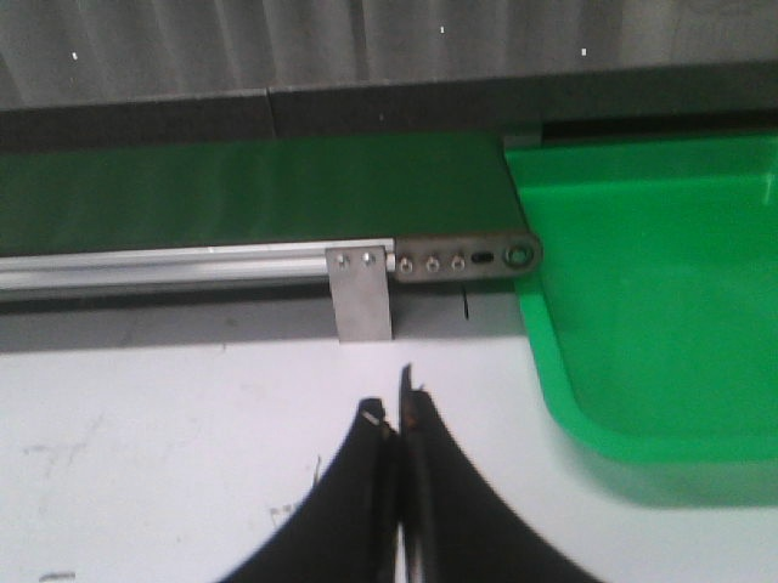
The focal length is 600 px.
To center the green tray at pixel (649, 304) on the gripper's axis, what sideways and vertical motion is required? 16.1 centimetres to the right / 7.8 centimetres down
